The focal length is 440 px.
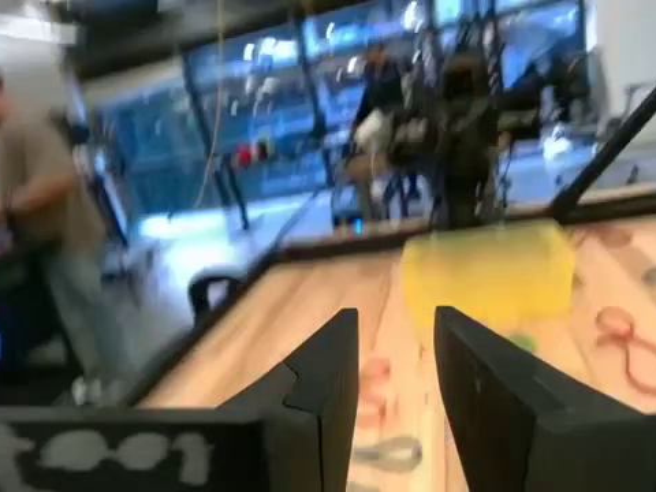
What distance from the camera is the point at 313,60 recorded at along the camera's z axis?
3.92 metres

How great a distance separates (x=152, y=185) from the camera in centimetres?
456.2

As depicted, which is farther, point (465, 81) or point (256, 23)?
point (256, 23)

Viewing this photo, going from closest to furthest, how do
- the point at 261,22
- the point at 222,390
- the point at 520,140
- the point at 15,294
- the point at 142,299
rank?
the point at 222,390 < the point at 520,140 < the point at 15,294 < the point at 142,299 < the point at 261,22

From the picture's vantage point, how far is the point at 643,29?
3.24m

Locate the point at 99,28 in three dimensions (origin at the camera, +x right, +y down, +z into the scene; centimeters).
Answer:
(-206.1, -197.2, 414.9)

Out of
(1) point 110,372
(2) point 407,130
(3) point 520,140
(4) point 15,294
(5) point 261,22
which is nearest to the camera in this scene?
(3) point 520,140

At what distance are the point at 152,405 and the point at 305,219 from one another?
11.447 ft

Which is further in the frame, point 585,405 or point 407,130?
point 407,130

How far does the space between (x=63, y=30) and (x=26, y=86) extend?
58.9cm

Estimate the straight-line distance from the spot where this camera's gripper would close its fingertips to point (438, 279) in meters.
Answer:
0.38

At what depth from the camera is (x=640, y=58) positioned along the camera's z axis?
3.29 meters

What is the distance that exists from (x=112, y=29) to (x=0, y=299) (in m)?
2.63

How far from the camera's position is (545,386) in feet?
0.21

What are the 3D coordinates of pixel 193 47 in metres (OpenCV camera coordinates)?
(-1.207, -1.797, 4.095)

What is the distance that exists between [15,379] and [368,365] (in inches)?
94.72

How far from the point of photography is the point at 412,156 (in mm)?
593

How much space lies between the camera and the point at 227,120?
13.917 feet

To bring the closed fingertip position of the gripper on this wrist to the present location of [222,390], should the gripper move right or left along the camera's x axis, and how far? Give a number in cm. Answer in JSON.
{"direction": "left", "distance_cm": 13.0}

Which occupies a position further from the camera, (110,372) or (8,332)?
(8,332)

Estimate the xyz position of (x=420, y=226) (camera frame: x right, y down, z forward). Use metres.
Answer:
(0.173, -0.037, 0.815)

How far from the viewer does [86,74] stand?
427.3 centimetres

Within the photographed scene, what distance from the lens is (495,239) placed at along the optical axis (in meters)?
0.56

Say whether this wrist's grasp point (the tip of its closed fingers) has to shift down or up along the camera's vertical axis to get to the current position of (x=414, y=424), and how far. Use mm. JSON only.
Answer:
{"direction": "down", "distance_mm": 126}

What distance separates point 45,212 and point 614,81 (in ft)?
12.91

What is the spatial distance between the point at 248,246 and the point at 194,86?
5.146ft

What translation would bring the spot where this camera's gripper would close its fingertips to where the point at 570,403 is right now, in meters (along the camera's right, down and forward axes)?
(0.016, 0.002, -0.050)
